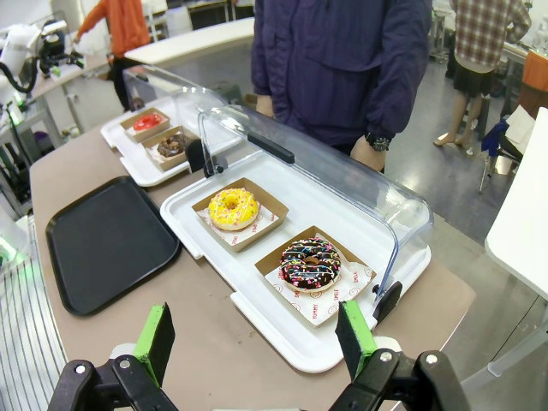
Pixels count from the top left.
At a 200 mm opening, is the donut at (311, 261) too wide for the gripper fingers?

no

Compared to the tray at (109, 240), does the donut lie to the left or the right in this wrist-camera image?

right

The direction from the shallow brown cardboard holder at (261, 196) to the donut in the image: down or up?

down

